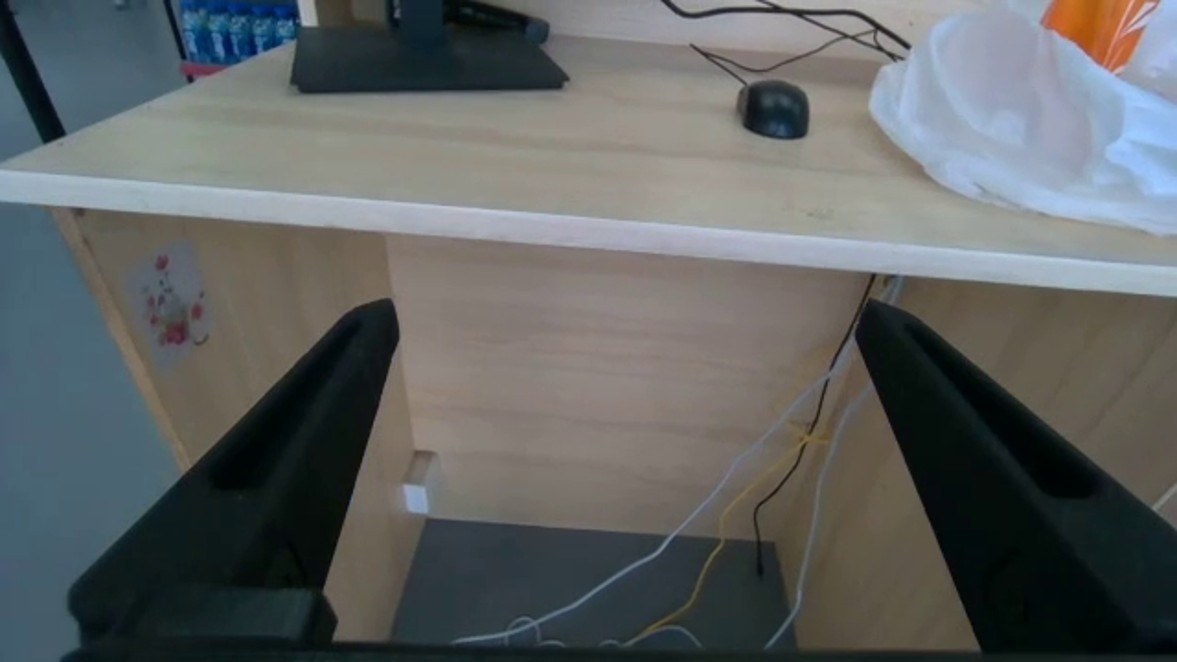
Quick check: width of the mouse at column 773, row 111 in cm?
5.2 centimetres.
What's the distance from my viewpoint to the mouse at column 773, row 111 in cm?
45.2 centimetres.
